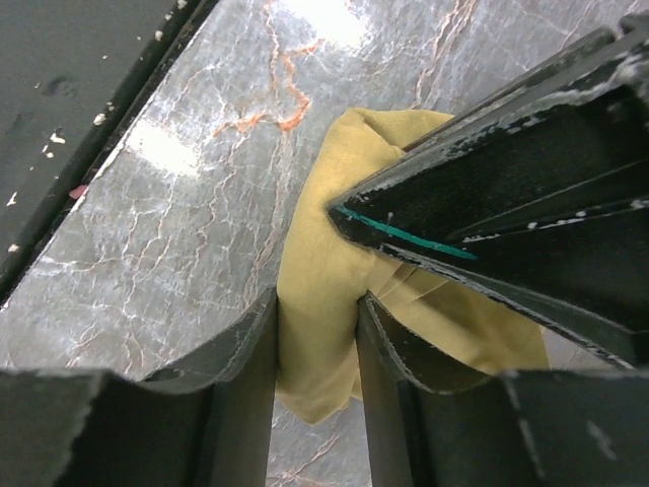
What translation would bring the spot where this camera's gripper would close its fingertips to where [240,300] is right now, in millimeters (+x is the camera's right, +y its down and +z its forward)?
(-30, 1, 4)

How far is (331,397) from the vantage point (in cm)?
14.5

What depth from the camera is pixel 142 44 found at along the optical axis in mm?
121

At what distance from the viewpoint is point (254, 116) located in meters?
0.134

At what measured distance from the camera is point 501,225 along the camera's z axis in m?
0.094

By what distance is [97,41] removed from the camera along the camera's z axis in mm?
119

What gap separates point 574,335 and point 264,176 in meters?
0.104

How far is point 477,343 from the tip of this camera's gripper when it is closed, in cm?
7.7

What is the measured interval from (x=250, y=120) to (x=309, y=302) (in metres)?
0.064

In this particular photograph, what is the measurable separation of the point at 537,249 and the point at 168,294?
123 millimetres

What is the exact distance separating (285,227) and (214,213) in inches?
1.02

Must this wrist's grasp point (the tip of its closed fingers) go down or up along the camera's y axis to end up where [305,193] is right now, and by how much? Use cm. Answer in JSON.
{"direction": "up", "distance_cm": 3.7}

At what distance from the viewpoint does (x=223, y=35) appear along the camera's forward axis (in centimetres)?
12.5

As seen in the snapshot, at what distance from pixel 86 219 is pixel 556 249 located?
142 mm

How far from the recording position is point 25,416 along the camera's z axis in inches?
1.26

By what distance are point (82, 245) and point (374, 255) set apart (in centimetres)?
10.1

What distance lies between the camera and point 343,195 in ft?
0.392

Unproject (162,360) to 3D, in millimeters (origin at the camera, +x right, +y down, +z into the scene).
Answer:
(-63, 46, 156)

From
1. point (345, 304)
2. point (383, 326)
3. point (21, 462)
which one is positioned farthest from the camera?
point (345, 304)

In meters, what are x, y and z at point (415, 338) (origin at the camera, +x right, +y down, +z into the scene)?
(0.023, 0.023, 0.097)

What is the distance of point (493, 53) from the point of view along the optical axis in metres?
0.140

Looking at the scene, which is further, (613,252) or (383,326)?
(383,326)

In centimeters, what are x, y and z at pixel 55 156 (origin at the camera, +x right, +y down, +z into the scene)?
(-8.6, -2.8, 12.7)

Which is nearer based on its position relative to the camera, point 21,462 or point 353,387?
point 21,462

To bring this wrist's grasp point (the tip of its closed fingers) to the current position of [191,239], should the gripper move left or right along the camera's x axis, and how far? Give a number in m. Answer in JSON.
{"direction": "left", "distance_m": 0.045}

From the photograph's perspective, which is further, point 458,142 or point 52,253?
point 52,253

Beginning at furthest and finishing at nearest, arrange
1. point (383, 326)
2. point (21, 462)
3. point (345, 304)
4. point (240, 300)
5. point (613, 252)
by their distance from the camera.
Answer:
1. point (240, 300)
2. point (345, 304)
3. point (383, 326)
4. point (613, 252)
5. point (21, 462)
